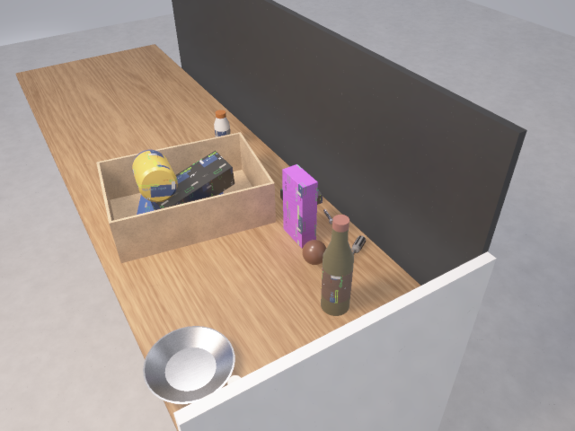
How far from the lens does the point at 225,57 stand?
188.4 cm

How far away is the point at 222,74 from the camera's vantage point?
1.97m

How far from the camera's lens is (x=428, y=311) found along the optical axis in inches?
34.29

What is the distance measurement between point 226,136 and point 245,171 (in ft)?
0.36

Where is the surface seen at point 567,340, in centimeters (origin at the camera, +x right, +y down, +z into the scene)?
(115.2, 51.6, 210.1)

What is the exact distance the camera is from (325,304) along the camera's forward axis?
1035mm

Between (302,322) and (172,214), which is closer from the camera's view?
(302,322)

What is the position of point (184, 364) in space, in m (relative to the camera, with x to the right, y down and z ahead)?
(-0.192, 0.278, 0.954)

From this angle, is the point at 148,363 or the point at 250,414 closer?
the point at 250,414

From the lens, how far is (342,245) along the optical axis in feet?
3.08

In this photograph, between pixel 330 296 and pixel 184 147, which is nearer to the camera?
pixel 330 296

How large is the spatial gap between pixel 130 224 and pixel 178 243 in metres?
0.13

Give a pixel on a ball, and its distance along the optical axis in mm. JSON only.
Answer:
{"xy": [314, 251], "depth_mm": 1122}

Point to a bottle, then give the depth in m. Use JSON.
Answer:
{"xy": [337, 269], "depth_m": 0.959}

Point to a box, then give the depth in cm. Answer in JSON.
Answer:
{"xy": [200, 181], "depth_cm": 123.2}

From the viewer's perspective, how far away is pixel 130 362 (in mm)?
2045

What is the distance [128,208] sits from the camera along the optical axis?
1323 mm

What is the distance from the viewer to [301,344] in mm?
990

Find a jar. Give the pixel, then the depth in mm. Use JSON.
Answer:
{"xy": [154, 176], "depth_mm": 1144}

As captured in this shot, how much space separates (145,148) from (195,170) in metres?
0.38

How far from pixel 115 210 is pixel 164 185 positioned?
233mm
